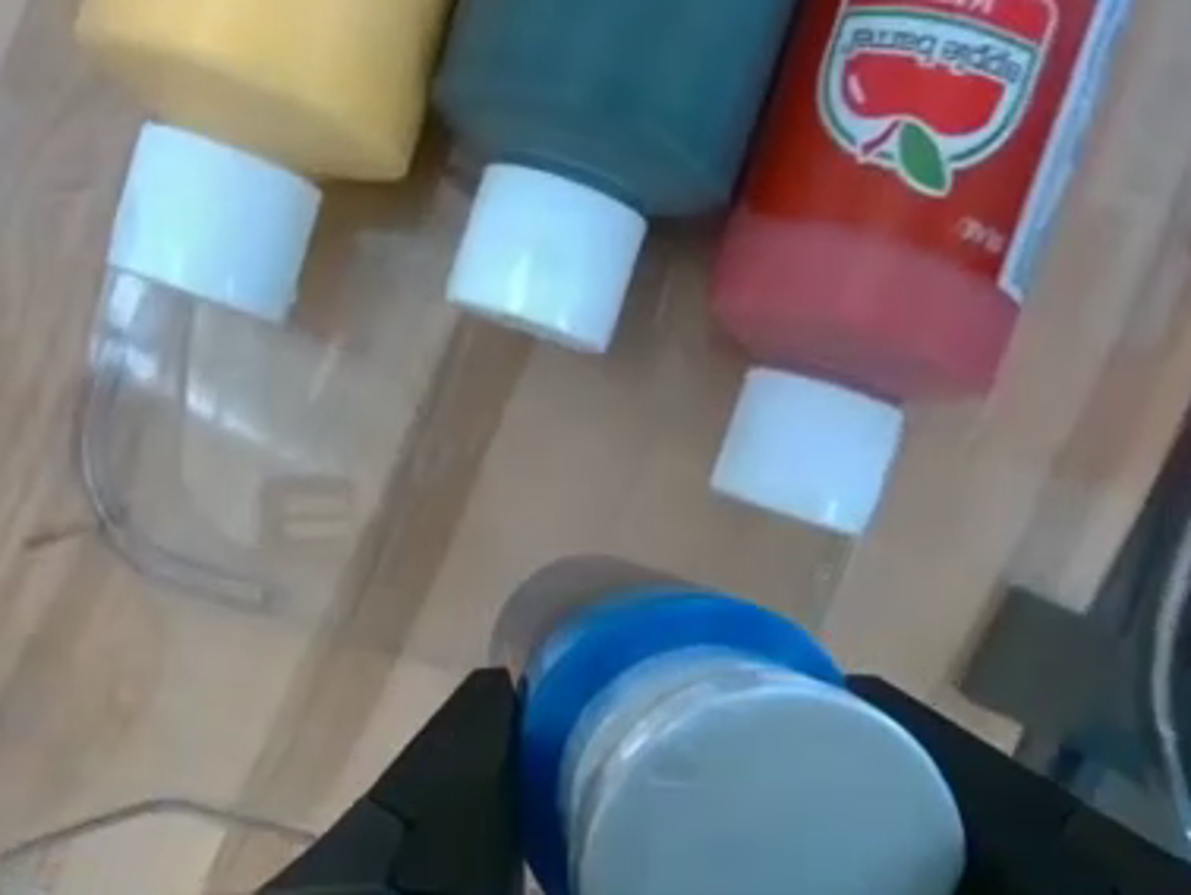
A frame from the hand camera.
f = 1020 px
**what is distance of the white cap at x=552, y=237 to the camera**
around 15.2 centimeters

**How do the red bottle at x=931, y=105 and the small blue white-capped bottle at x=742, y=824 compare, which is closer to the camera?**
the small blue white-capped bottle

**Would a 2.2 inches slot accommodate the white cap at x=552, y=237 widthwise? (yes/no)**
yes

